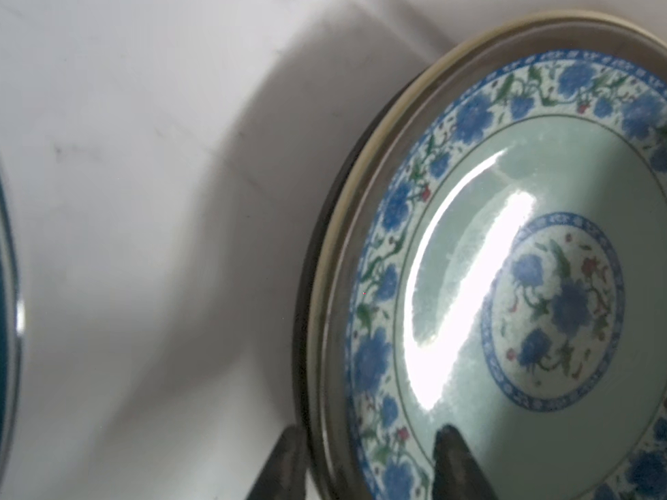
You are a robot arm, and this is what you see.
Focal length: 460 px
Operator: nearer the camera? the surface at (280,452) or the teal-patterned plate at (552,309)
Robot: surface at (280,452)
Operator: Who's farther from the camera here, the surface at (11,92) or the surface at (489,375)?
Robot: surface at (489,375)
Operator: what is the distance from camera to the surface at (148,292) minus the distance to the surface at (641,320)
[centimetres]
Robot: -3.8
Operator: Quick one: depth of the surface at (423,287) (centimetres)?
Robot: 12.0
